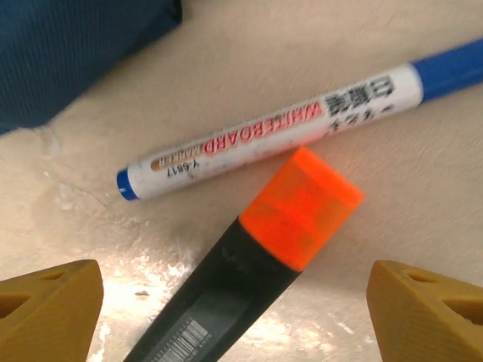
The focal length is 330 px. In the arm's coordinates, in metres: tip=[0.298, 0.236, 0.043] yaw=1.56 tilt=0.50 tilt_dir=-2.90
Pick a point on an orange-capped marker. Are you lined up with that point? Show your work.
Orange-capped marker: pixel (271, 242)
Going straight down, the gripper lands at: (240, 264)
Gap right in the image ~ 0.010 m
Gap up in the image ~ 0.007 m
Image right, in the arm's axes = (cos(yaw), sin(yaw)) = (cos(1.56), sin(1.56)) = (0.011, 1.000)
Image up, in the arm's axes = (-sin(yaw), cos(yaw)) = (-1.000, 0.011)
Move = gap right * image right + gap up * image up = 0.010 * (0.011, 1.000) + 0.007 * (-1.000, 0.011) = (-0.007, 0.010) m
Target = tip + move = (0.298, 0.236) + (-0.007, 0.010) = (0.291, 0.246) m
Length of the move = sqrt((-0.007)**2 + 0.010**2) = 0.012 m
Lined up (within 0.02 m)? 0.012 < 0.02, so yes
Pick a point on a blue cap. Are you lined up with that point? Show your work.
Blue cap: pixel (124, 187)
Going straight down, the gripper lands at: (240, 264)
Gap right in the image ~ -0.041 m
Gap up in the image ~ 0.024 m
Image right, in the arm's axes = (cos(yaw), sin(yaw)) = (cos(1.56), sin(1.56)) = (0.011, 1.000)
Image up, in the arm's axes = (-sin(yaw), cos(yaw)) = (-1.000, 0.011)
Move = gap right * image right + gap up * image up = -0.041 * (0.011, 1.000) + 0.024 * (-1.000, 0.011) = (-0.024, -0.041) m
Target = tip + move = (0.298, 0.236) + (-0.024, -0.041) = (0.274, 0.195) m
Length of the move = sqrt((-0.024)**2 + (-0.041)**2) = 0.048 m
Lined up (within 0.02 m)? 0.048 >= 0.02, so no
